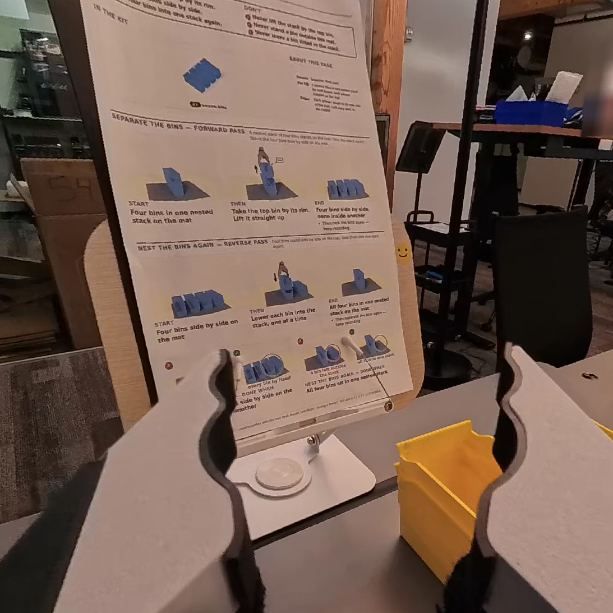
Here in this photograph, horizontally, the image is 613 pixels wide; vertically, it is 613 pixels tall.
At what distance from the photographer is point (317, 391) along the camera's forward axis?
1.579 ft

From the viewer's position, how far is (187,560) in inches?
2.64

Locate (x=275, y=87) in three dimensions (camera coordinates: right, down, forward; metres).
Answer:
(-0.025, -0.204, 0.494)

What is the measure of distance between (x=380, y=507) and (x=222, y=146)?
433mm

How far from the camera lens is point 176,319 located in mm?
430

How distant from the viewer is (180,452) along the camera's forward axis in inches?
3.58

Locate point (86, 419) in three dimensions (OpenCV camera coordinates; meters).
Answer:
(-0.929, 0.509, 2.031)

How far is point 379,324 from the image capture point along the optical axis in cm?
52.4

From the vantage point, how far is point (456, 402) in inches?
30.36

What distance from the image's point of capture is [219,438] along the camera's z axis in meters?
0.100

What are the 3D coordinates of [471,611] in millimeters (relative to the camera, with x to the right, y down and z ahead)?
(149, 277, 352)

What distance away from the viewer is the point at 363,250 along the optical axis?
519 mm

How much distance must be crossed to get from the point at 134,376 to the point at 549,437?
387 mm

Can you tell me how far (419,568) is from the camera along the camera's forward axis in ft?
1.435
